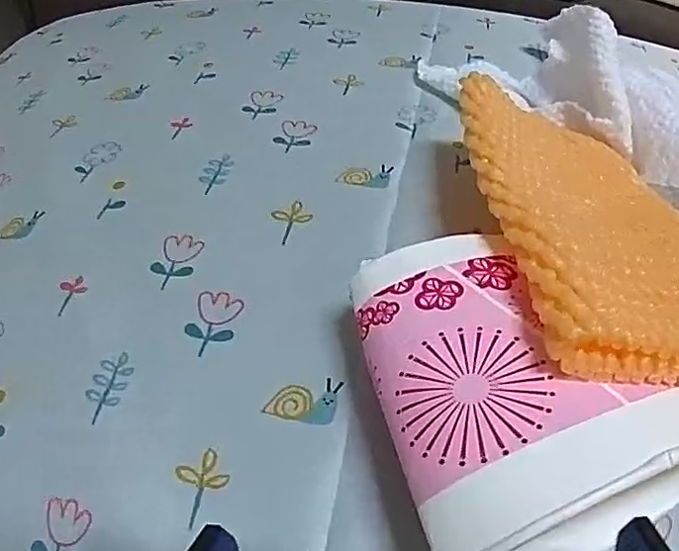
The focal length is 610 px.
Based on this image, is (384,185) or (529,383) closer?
(529,383)

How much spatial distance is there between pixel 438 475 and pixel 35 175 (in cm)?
21.2

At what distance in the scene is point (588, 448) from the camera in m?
0.105

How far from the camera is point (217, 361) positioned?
0.557 feet

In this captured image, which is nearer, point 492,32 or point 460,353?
point 460,353

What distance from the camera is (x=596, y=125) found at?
0.208 meters

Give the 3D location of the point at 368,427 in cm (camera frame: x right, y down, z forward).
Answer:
(0.7, 3.9, 15.5)

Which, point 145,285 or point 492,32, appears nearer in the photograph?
point 145,285

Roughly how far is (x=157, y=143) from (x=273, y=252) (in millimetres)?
87

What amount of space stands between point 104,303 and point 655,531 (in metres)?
0.167

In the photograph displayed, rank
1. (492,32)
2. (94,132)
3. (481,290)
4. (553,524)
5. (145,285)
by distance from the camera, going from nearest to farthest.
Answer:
(553,524), (481,290), (145,285), (94,132), (492,32)

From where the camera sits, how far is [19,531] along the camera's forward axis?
134mm

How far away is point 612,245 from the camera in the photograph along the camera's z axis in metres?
0.142

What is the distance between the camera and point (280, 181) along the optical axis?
0.736 ft

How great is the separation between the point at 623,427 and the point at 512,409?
0.075 ft

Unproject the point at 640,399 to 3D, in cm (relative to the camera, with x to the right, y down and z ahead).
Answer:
(6.2, 2.4, 11.3)

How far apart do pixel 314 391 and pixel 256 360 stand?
20 millimetres

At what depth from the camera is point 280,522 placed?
0.137 m

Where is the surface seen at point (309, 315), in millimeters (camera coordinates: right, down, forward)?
(-9, 12, 181)

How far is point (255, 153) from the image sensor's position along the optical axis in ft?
0.778

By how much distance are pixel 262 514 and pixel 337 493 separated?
0.063ft

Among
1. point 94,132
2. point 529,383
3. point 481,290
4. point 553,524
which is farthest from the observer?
point 94,132

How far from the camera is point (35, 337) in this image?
0.177 metres
